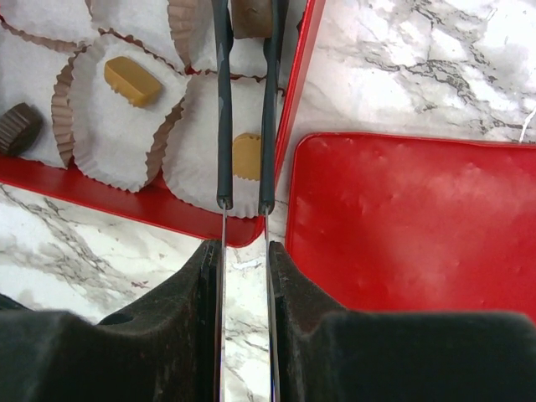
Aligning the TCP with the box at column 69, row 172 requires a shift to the left.
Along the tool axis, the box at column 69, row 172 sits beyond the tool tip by 9.0 cm.
